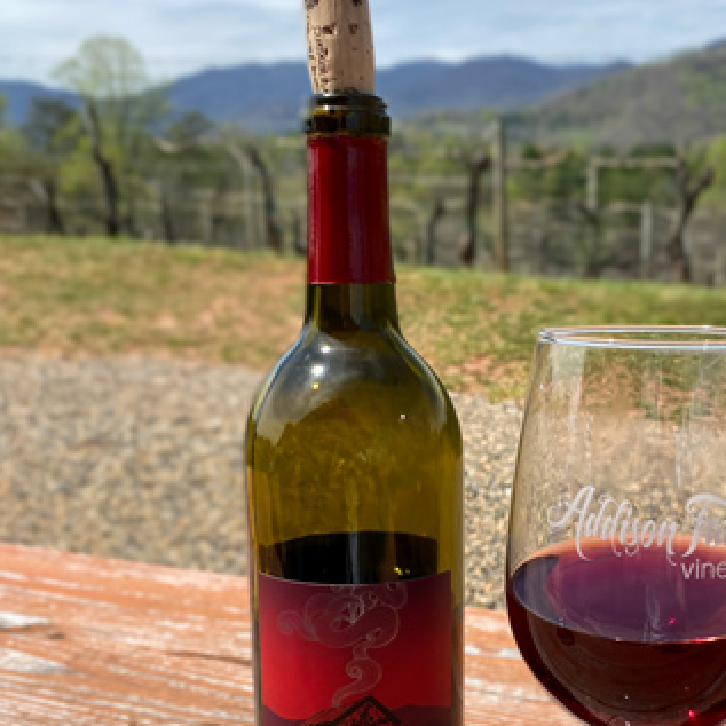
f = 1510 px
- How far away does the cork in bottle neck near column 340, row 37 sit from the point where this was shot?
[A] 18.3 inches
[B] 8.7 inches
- A
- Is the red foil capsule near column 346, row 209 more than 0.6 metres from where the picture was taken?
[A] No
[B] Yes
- A
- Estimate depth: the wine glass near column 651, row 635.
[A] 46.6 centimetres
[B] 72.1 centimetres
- A
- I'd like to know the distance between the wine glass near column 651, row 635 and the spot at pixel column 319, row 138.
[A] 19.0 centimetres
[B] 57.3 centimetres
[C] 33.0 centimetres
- A
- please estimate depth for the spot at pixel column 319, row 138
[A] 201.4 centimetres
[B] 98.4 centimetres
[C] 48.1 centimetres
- C
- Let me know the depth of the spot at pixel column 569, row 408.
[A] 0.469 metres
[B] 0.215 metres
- A
